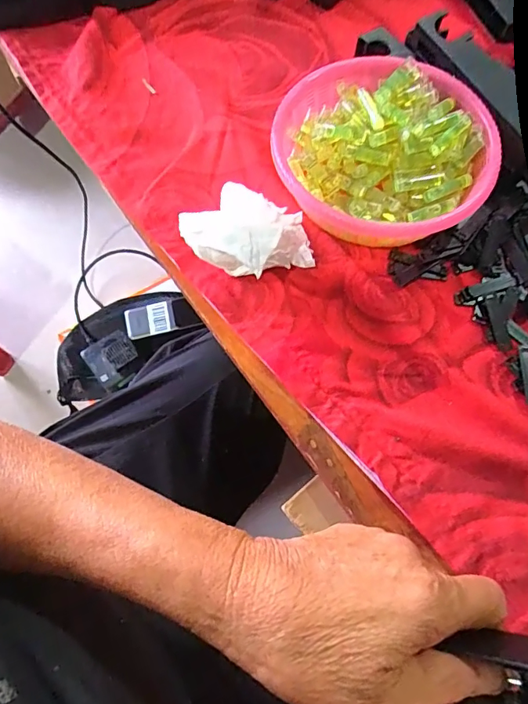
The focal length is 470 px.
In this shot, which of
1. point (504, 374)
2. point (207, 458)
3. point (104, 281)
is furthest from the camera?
point (104, 281)

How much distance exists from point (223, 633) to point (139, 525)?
57mm

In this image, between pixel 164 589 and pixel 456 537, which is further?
pixel 456 537

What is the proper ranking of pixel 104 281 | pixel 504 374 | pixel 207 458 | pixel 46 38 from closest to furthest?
pixel 504 374
pixel 207 458
pixel 46 38
pixel 104 281

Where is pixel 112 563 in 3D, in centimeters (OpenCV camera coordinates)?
(-6.6, 9.2, 20.2)

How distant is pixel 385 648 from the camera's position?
0.185 meters

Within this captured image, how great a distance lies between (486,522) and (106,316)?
0.611 meters

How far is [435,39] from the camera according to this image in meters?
0.411

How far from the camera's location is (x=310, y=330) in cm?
35.1

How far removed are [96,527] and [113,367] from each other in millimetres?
503

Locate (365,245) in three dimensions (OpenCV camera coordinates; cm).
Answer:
(8.1, -8.4, 37.0)

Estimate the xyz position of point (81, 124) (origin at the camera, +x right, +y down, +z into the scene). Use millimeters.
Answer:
(-163, -202, 414)

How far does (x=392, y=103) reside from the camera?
371mm

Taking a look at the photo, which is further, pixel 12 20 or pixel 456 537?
pixel 12 20

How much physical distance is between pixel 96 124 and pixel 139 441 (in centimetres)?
28.2

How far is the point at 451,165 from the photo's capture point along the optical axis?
0.370 m

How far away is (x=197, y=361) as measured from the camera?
0.440m

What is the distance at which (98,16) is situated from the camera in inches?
17.72

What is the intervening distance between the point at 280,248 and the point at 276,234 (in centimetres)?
2.9

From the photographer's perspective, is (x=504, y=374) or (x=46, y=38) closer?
(x=504, y=374)

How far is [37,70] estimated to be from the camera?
0.442 meters

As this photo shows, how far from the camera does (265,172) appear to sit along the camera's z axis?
392 millimetres

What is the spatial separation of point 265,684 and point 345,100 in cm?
39.7
